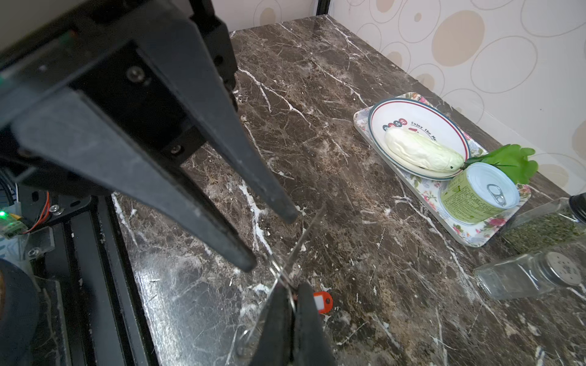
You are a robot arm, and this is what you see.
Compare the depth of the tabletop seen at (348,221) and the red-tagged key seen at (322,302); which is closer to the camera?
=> the red-tagged key
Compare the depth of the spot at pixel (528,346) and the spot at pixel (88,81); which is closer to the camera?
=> the spot at pixel (88,81)
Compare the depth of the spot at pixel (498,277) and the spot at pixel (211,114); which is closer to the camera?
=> the spot at pixel (211,114)
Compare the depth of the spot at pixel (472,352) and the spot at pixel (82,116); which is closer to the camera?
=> the spot at pixel (82,116)
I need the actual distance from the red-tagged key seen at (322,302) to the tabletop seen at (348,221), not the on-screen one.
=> 0.114 meters
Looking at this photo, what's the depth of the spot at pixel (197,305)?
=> 0.238 meters
